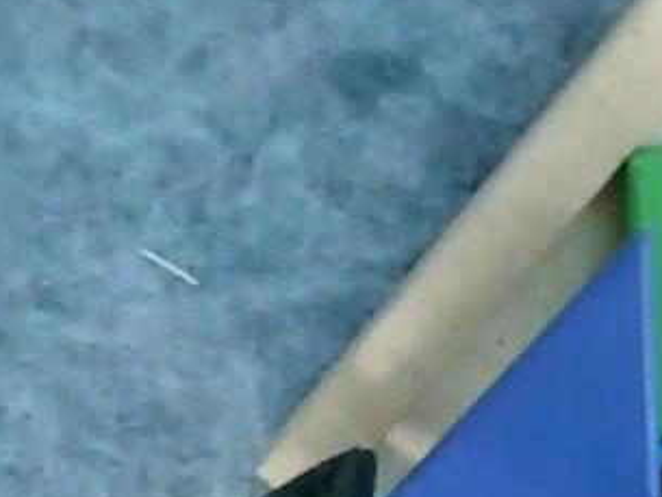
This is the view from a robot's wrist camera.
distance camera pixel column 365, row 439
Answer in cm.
12.3 centimetres.
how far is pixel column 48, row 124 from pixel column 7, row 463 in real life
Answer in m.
0.047 metres.
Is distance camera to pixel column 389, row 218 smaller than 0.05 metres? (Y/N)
N.
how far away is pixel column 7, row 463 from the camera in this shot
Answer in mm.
139 millimetres.
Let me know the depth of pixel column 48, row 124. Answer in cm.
12.7 centimetres.
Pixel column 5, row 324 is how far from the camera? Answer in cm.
13.4 centimetres.
